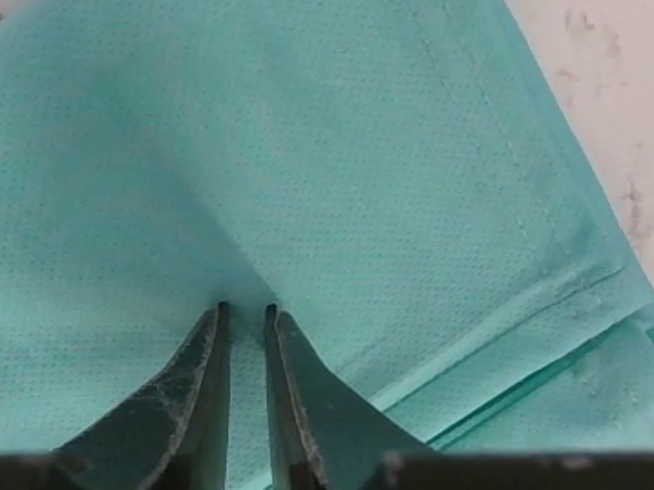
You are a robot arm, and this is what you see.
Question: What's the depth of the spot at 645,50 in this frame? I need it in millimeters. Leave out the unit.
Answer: 162

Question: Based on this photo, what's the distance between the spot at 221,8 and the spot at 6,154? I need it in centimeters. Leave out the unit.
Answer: 5.0

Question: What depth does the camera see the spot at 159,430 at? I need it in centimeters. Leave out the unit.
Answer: 8.5

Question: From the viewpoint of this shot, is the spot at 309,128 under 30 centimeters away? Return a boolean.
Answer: True

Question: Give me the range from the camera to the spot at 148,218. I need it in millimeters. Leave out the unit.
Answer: 141

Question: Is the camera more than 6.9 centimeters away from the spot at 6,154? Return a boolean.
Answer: True

